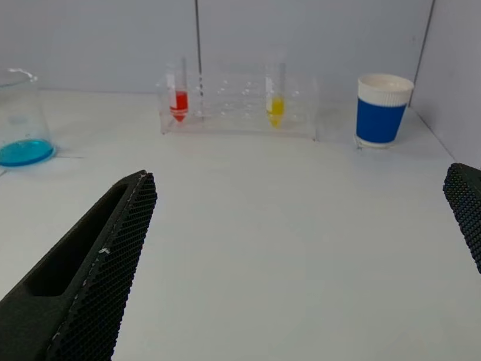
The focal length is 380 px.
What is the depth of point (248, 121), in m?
0.579
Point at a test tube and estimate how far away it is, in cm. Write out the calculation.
Pixel: (274, 68)
Endpoints: (275, 63), (275, 127)
Apparent span = 127 − 63 = 64 px
Real span ≈ 9.2 cm
Distance = focal length × real span ÷ apparent span = 380 × 9.2 ÷ 64 = 54.6 cm
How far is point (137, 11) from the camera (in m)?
0.654
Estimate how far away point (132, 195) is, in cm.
10.9
